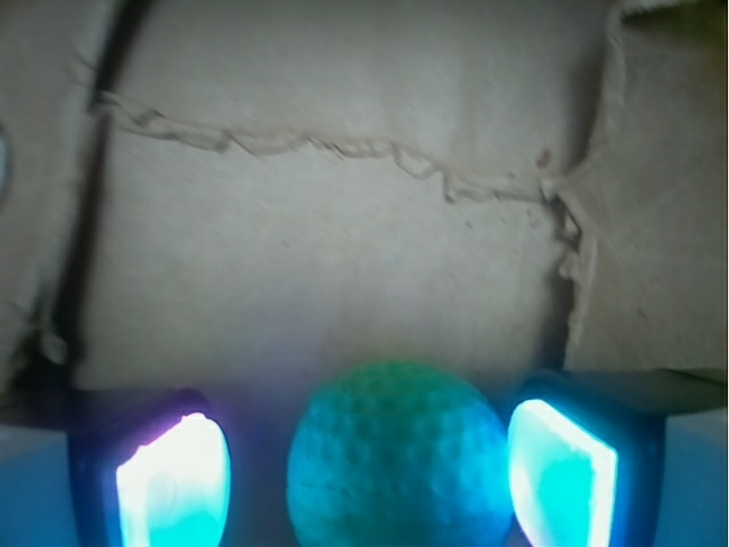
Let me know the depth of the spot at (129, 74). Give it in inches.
2.9
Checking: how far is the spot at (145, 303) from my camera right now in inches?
3.0
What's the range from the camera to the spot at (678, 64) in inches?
2.9
